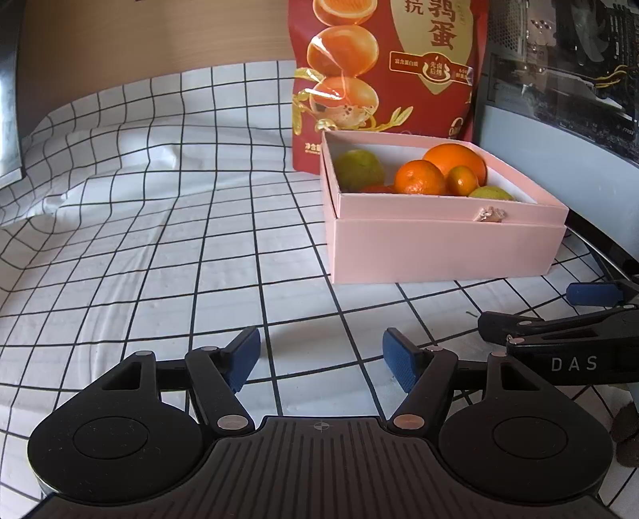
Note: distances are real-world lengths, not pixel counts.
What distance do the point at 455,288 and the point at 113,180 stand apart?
39.5cm

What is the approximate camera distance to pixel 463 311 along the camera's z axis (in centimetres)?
18.4

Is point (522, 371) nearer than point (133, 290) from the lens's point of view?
Yes

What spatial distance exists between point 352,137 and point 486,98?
0.841 feet

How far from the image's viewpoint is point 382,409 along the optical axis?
131 millimetres

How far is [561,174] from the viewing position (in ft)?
0.810

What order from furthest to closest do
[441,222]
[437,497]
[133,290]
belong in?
[133,290] > [441,222] > [437,497]

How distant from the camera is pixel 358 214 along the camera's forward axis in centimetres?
17.5

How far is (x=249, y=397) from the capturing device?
136mm

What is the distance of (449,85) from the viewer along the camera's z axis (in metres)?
0.295

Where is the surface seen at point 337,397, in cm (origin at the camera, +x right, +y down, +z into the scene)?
(0.9, 6.7, 13.7)

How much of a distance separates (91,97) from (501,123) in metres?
0.601

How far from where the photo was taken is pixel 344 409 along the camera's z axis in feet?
0.431

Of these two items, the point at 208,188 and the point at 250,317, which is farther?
the point at 208,188

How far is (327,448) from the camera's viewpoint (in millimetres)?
52

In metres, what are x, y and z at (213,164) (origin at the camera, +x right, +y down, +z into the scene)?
(-0.135, -0.126, 0.350)

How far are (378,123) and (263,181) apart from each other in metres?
0.160

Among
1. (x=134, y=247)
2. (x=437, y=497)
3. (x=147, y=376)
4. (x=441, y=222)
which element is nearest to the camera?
(x=437, y=497)

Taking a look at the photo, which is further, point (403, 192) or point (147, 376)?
point (403, 192)

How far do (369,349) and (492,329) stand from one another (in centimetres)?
7.6

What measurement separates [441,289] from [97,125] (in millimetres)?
495

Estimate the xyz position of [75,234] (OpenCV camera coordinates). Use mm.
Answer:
(-299, -35, 273)

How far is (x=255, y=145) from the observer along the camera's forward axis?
372mm
